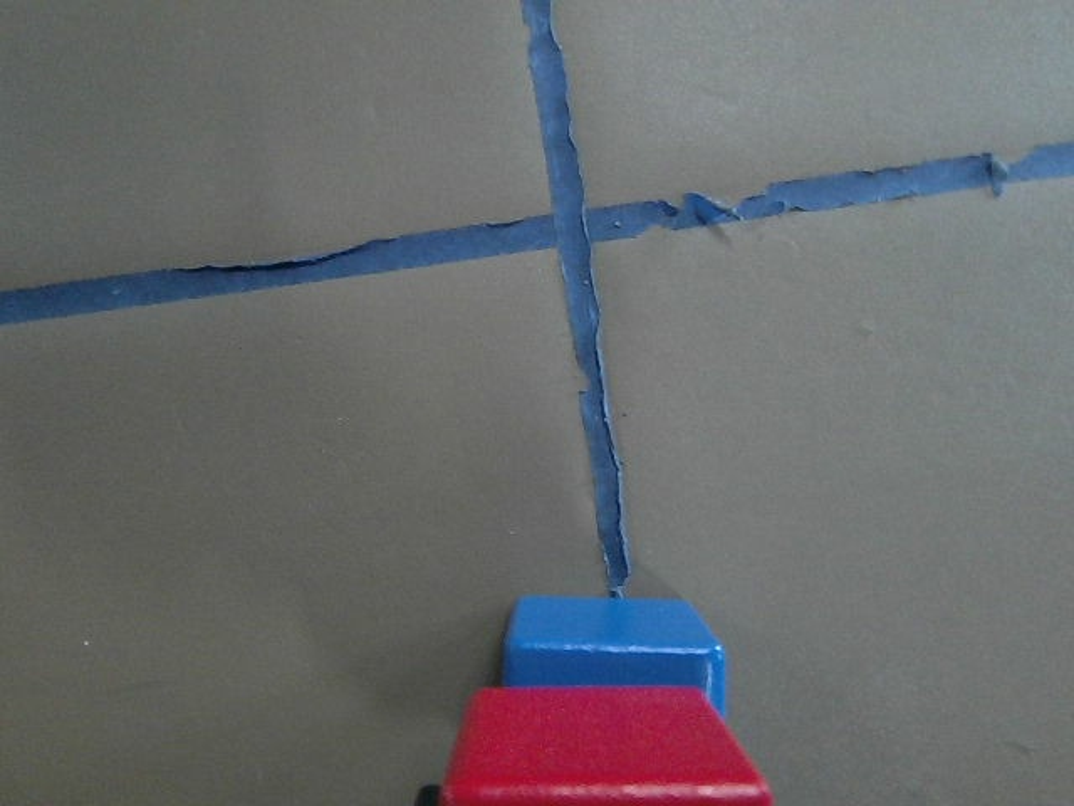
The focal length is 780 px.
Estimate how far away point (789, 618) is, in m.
0.223
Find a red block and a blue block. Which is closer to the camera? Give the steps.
Red block: at (596, 746), depth ≈ 13.8 cm
Blue block: at (613, 645), depth ≈ 17.8 cm
Depths: 13.8 < 17.8
Closer to the camera: red block
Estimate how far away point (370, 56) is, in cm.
23.1
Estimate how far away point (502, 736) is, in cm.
14.2
